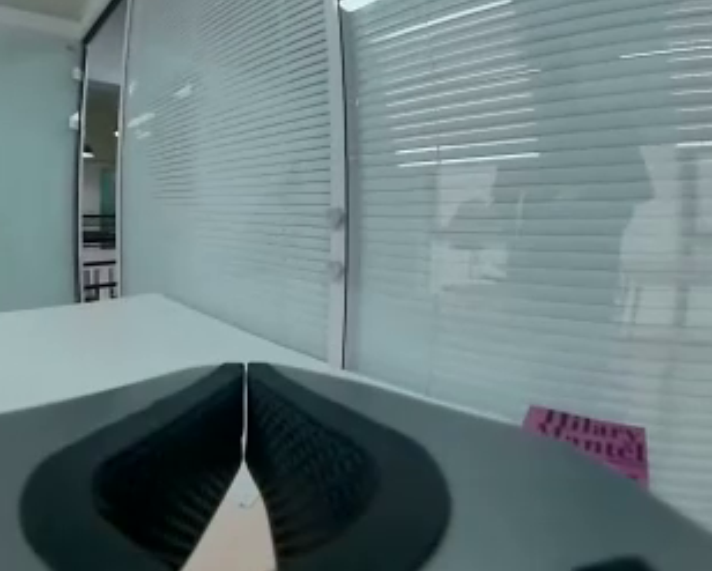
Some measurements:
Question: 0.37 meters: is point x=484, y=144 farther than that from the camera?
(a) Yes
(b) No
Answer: (a) Yes

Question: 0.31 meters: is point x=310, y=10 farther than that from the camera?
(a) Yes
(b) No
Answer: (a) Yes

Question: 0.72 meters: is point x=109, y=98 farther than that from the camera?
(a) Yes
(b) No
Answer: (a) Yes

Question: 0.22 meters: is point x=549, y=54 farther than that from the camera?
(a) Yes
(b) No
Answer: (a) Yes

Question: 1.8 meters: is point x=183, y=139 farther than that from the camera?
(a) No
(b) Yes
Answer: (a) No

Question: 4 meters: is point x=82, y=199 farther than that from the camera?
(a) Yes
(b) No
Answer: (b) No

